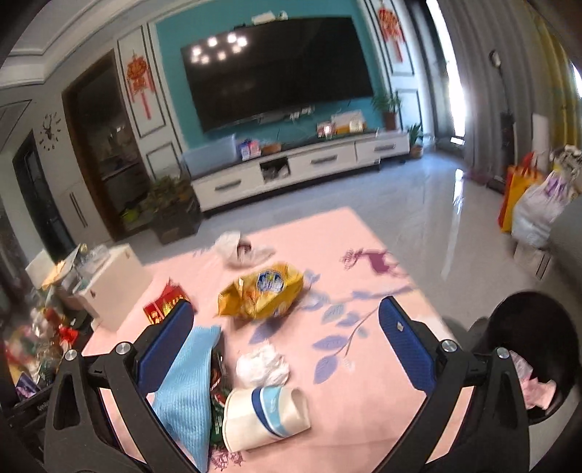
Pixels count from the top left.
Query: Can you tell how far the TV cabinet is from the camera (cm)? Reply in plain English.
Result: It's roughly 183.1 centimeters from the lens.
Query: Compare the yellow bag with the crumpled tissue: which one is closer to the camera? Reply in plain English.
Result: The nearer one is the crumpled tissue.
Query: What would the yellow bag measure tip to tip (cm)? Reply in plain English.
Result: Roughly 13.9 centimeters at its longest.
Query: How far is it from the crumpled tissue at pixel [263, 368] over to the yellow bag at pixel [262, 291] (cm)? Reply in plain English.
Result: Roughly 11.5 centimeters in a straight line.
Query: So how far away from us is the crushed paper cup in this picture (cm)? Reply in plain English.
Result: Estimated at 17.5 centimeters.
